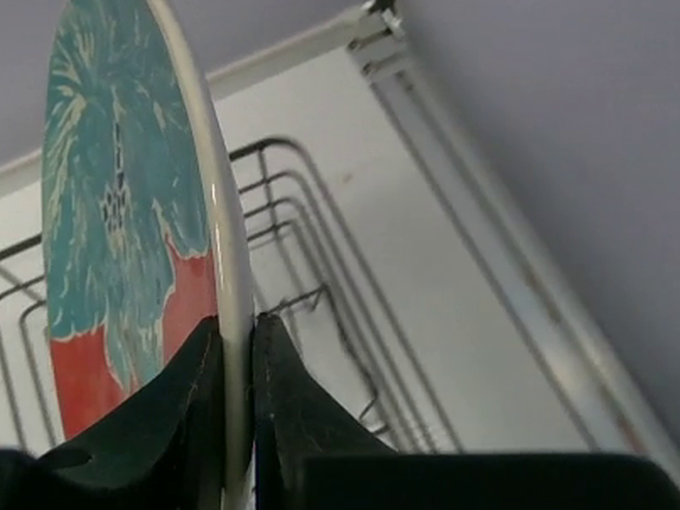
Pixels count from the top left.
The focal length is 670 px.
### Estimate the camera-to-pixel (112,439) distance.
0.079 m.

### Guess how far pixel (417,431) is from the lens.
0.476 m.

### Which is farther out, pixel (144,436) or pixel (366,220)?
Pixel (366,220).

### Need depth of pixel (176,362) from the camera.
0.111 m.

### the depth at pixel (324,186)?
0.549 m.

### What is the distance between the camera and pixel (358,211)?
0.540 m.

